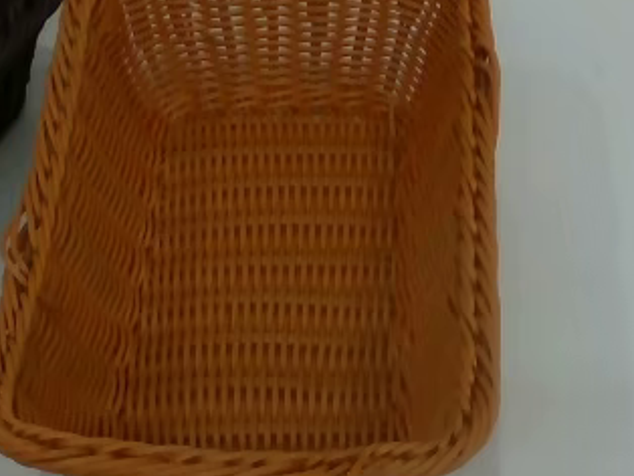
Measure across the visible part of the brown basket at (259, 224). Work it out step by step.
Actual size ≈ 19.1 cm
Edge pixels: (21, 206), (495, 210)
Size in the image = √((495 - 21)² + (210 - 206)²) = 474 px
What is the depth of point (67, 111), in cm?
52.6
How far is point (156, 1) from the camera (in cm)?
58.9
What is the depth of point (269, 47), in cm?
61.2
